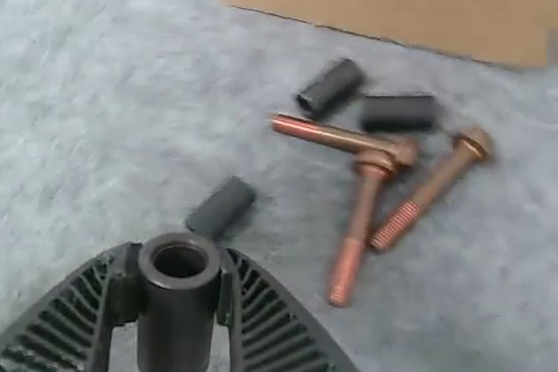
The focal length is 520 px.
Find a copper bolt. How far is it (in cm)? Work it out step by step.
Position in the image: (474, 144)
Opposite edges: (372, 236), (487, 134)
Apparent size = sqrt((487 - 372)^2 + (236 - 134)^2) = 154 px
Real size: about 7.0 cm
Depth = focal length * real size / apparent size = 520 * 7.0 / 154 = 23.6 cm
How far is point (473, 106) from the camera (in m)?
0.262
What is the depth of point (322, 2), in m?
0.292
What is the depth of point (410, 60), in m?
0.284
